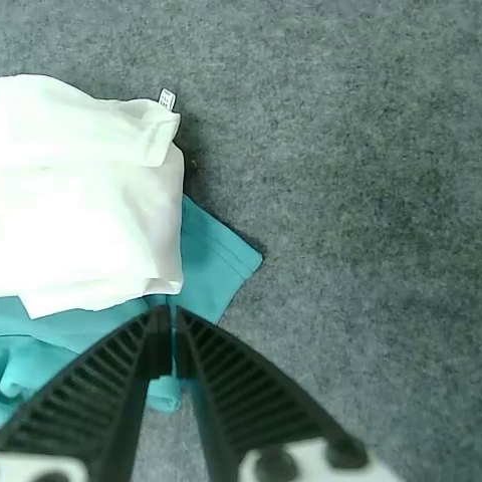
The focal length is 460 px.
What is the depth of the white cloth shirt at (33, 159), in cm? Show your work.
Real size ≈ 12.1 cm
Opposite edges: (32, 316), (34, 75)
Size in the image = √((34 - 32)² + (316 - 75)²) = 241 px
Depth = focal length · real size / size in the image = 460 · 12.1 / 241 = 23.1 cm
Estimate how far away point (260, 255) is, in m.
0.268
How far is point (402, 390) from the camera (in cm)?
26.9
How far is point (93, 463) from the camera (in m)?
0.078
